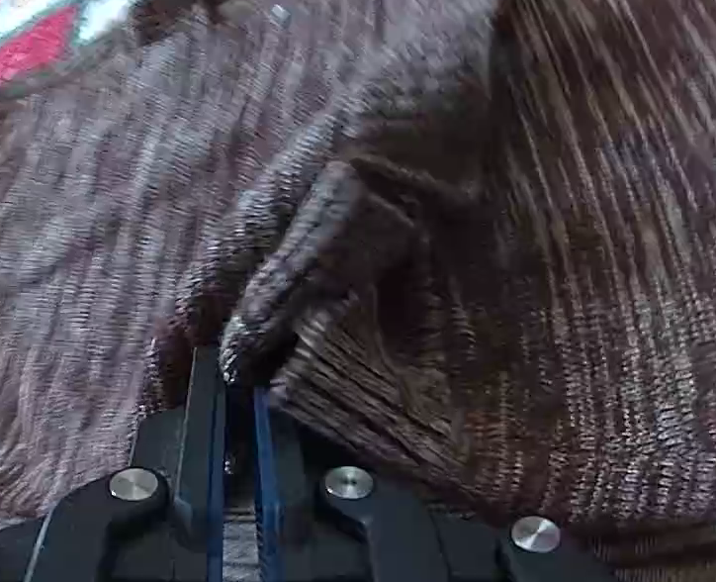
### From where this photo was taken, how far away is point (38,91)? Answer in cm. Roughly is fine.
Approximately 21 cm.

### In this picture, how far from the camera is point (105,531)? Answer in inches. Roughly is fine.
Close to 3 in.

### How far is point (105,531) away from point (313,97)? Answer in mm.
Around 114 mm, point to point.

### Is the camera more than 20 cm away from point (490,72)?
no

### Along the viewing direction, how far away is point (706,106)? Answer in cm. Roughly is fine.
Point (706,106) sits about 10 cm away.

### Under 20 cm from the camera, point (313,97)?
yes

